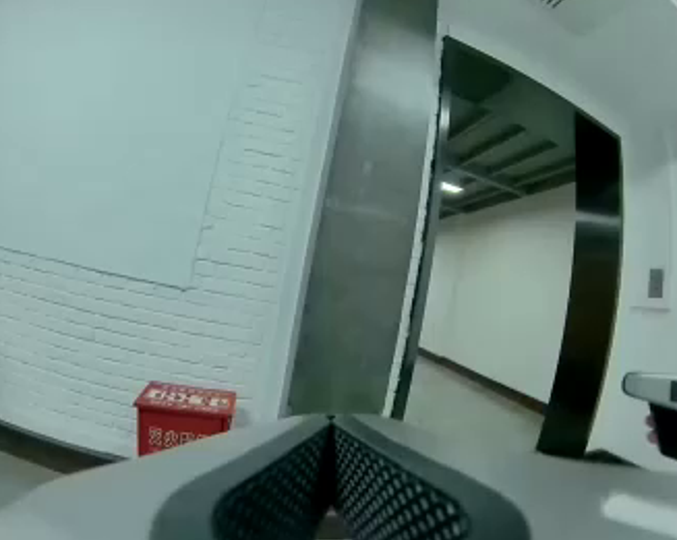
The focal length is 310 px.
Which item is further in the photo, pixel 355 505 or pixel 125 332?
pixel 125 332

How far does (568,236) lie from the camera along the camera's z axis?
281.5 cm

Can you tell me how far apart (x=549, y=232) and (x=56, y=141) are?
414.9cm

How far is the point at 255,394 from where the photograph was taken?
51.26 inches

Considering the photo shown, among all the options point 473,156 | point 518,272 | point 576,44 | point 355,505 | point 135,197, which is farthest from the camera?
point 518,272

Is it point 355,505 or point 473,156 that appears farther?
point 473,156

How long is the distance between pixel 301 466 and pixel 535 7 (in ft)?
9.533

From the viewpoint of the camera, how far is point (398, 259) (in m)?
1.171

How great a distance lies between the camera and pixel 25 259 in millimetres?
1033

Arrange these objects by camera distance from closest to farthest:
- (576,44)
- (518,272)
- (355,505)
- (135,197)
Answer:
(355,505), (135,197), (576,44), (518,272)

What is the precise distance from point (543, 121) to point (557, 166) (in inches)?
35.62

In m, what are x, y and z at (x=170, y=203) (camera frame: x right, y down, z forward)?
(-0.711, -0.279, 1.200)

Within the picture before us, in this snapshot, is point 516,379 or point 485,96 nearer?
point 485,96

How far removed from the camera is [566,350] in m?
2.184

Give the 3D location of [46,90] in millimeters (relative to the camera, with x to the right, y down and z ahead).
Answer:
(-1412, -870, 1013)

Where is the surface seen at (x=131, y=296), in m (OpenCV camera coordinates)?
(-0.876, 0.124, 1.168)

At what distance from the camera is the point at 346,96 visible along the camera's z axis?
1141 mm

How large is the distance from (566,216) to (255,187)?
3.167 metres

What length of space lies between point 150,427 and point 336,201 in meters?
1.105

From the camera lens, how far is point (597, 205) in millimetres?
2040

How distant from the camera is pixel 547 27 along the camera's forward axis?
5.494ft

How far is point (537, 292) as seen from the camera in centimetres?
313.4

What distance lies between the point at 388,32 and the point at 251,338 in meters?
1.490
